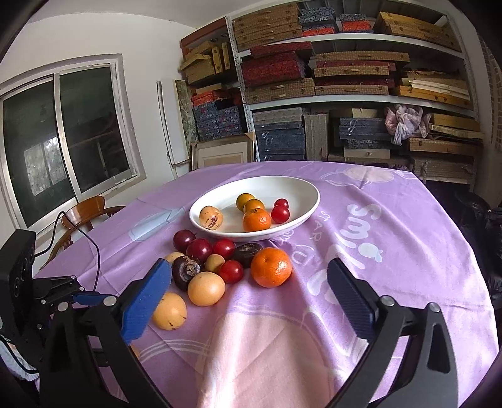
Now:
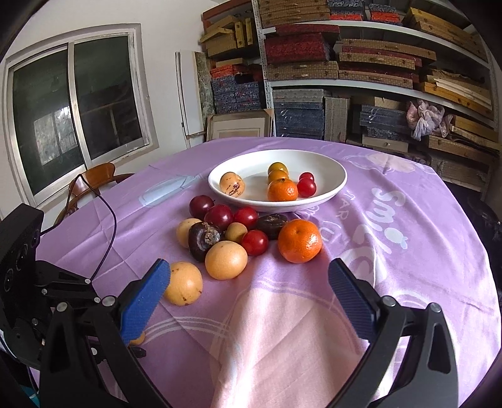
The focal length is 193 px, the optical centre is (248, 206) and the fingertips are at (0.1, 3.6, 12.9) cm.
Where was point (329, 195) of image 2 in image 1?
[302, 219]
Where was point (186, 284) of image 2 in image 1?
[171, 312]
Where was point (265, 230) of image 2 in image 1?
[240, 259]
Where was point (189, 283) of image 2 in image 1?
[173, 311]
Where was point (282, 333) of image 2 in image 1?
[258, 350]
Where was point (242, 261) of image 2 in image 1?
[219, 289]
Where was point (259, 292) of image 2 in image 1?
[234, 316]
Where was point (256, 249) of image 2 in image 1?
[232, 277]
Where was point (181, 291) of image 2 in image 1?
[167, 318]
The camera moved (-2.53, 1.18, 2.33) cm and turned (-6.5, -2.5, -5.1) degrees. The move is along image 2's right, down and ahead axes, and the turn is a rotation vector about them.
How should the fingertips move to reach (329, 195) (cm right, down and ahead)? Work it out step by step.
In image 1: (302, 219)
Lens distortion: too large to triangulate
Depth by eye ≈ 25.4 cm
Right of the camera ≈ 11.3 cm
Down from the camera ≈ -1.5 cm
From the fingertips = (right, down, depth) − fingertips = (11.3, -1.5, 25.4) − (0.1, 3.6, 12.9) = (11.2, -5.1, 12.5) cm
Between the fingers? no
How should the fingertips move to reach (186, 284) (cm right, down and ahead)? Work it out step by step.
In image 1: (171, 312)
Lens distortion: too large to triangulate
Depth by eye ≈ 16.4 cm
Right of the camera ≈ -5.9 cm
Down from the camera ≈ 7.4 cm
From the fingertips = (right, down, depth) − fingertips = (-5.9, 7.4, 16.4) − (0.1, 3.6, 12.9) = (-6.0, 3.8, 3.5) cm
Between the fingers? no
